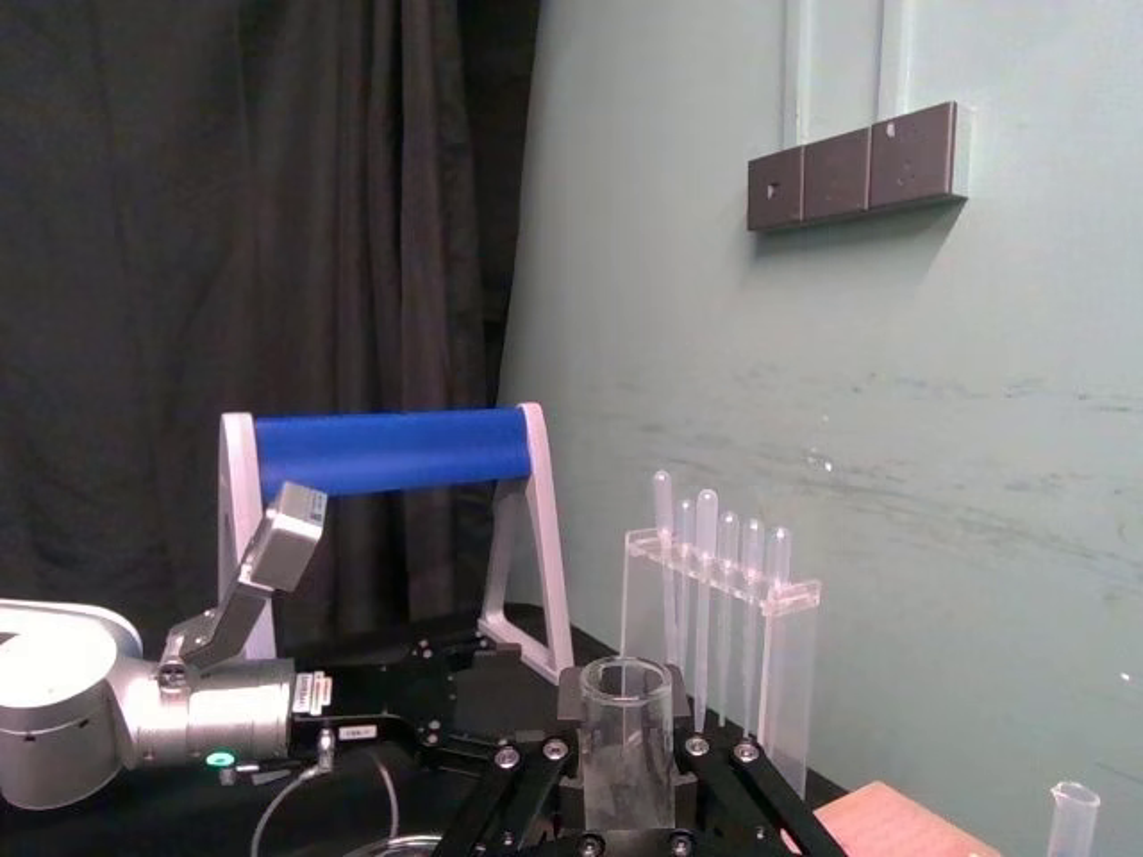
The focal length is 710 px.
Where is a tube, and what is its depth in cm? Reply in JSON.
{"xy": [625, 740], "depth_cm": 14.2}
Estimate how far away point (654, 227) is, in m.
1.101
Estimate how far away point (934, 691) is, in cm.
75.3
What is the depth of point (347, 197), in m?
1.082
